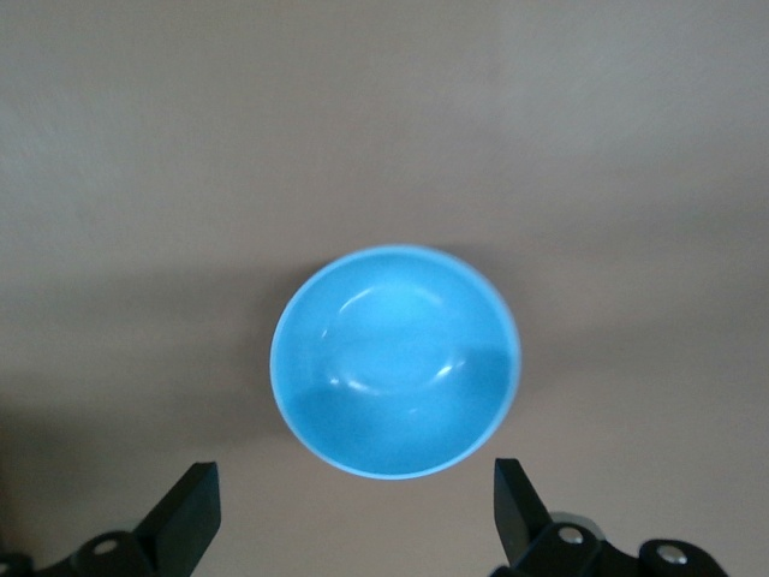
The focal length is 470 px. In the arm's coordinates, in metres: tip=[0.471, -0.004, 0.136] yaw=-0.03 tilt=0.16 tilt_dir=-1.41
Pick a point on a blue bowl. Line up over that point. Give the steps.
Blue bowl: at (397, 354)
Spot straight below the gripper: (364, 345)
Offset right in the image ≈ 0.020 m
Offset up in the image ≈ -0.006 m
Image right, in the arm's axes = (cos(yaw), sin(yaw)) = (cos(-0.03), sin(-0.03)) = (1.000, -0.030)
Image up, in the arm's axes = (-sin(yaw), cos(yaw)) = (0.030, 1.000)
Move = offset right × image right + offset up × image up = 0.020 × (1.000, -0.030) + (-0.006) × (0.030, 1.000) = (0.020, -0.007) m
Goal = tip + move = (0.471, -0.004) + (0.020, -0.007) = (0.491, -0.011) m
Distance to move = √(0.020² + (-0.007)²) = 0.021 m
Lined up to begin with (within 0.02 m)? 0.021 ≥ 0.02, so no
